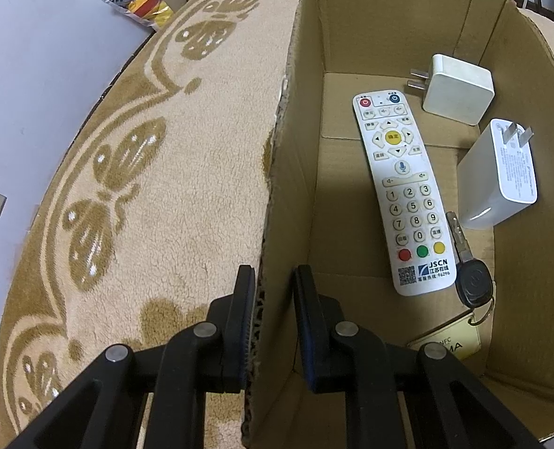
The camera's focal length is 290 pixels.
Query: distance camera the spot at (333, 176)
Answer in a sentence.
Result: The spot at (333, 176) is at a depth of 19.3 centimetres.
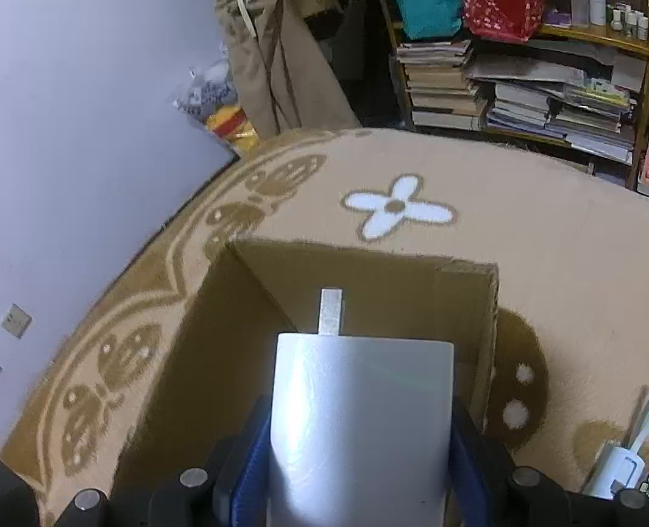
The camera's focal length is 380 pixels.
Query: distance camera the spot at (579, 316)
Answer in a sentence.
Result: The spot at (579, 316) is at a depth of 22.1 centimetres.
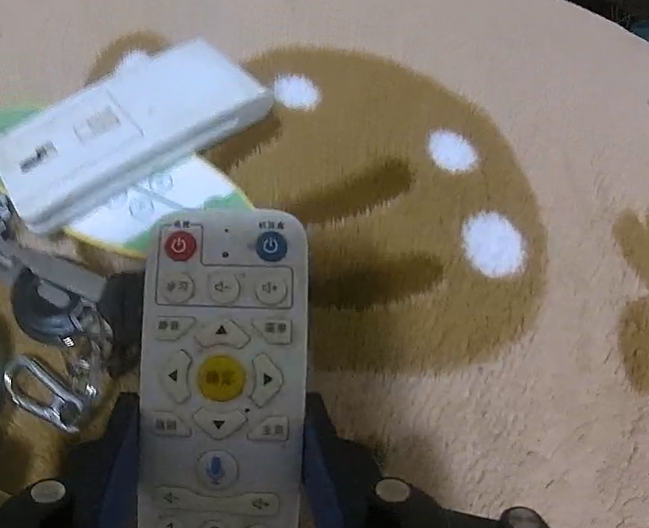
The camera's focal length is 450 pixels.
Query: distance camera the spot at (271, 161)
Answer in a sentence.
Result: The spot at (271, 161) is at a depth of 17.1 centimetres.
